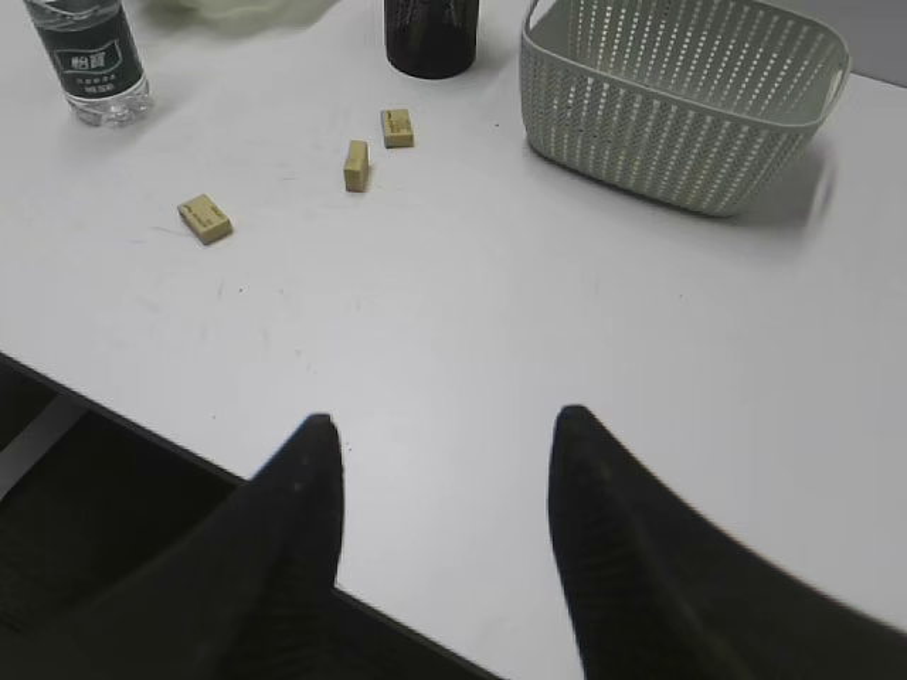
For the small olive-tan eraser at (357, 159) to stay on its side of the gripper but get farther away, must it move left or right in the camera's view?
Left.
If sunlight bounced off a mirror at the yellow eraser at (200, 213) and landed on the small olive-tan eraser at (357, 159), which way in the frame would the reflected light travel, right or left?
Right.
